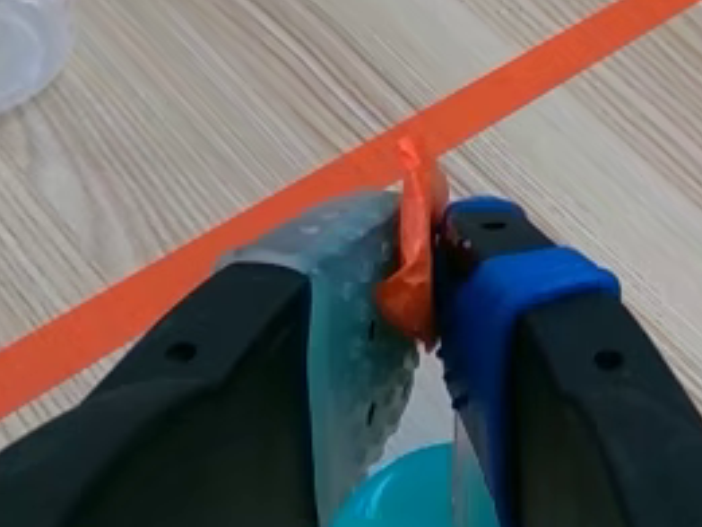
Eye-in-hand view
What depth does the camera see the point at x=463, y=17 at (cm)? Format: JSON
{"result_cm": 40.4}

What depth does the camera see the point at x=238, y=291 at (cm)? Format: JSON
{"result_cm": 10.2}

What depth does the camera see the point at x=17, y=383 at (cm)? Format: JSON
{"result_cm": 32.2}

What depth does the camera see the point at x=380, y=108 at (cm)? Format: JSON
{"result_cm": 37.8}

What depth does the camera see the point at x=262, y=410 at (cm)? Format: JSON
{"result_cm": 9.7}

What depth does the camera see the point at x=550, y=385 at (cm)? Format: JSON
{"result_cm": 8.8}

